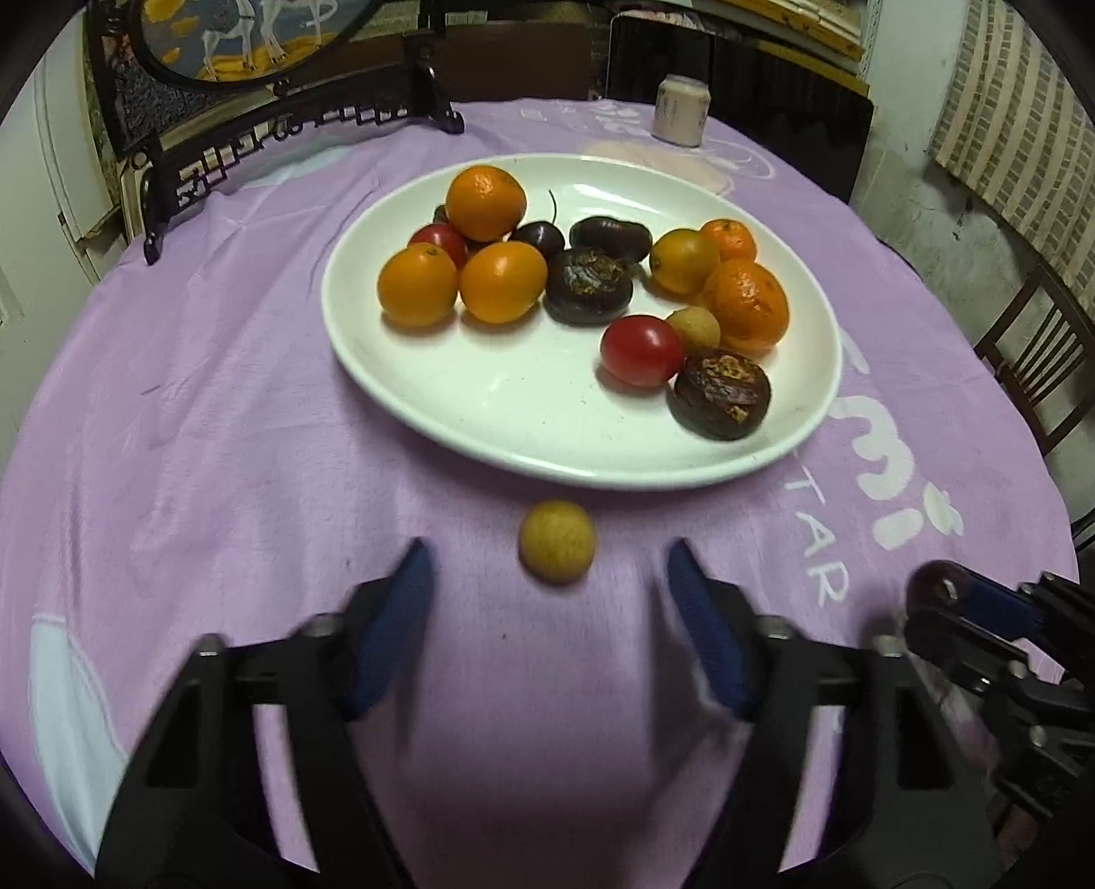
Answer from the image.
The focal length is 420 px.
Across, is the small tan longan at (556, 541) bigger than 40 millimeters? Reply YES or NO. NO.
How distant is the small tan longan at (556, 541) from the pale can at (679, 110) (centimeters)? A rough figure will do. Roughly 50 centimeters.
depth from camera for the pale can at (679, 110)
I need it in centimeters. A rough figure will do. Roughly 37 centimeters.
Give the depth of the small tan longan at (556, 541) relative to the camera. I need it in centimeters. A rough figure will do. Roughly 12 centimeters.
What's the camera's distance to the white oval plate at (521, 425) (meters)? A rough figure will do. Roughly 0.15 meters.
